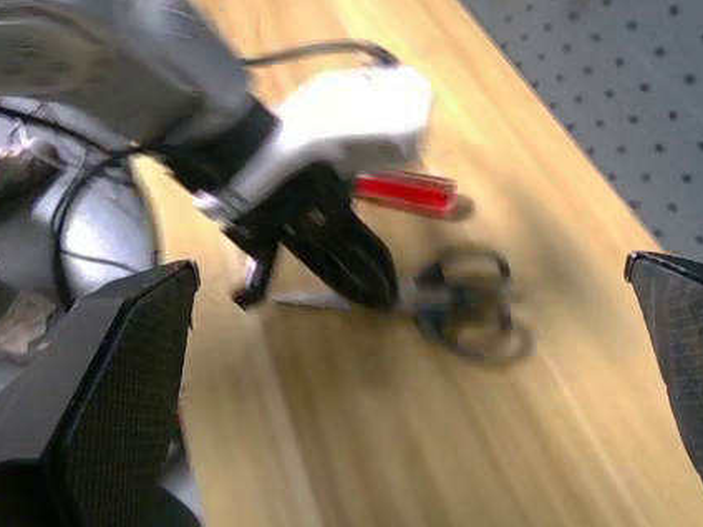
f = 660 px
(1) Depth of point (349, 521) from the viewer, in inches? Roughly is fine. Say it as you would aloud.
Solution: Twelve inches
(2) What's the depth to point (695, 425), in inches? Roughly is fine. Say it as you would aloud.
Solution: Three inches
(3) What is the range offset of point (445, 176) behind point (484, 502), in inches? Roughly is fine. Say it as you would aloud.
Solution: Five inches
(4) What distance separates point (223, 340) from the camera, in inches? Roughly is fine. Say it as you would aloud.
Solution: Fourteen inches
(5) I want the one farther from the camera, point (556, 497) or point (349, 302).
Solution: Point (349, 302)
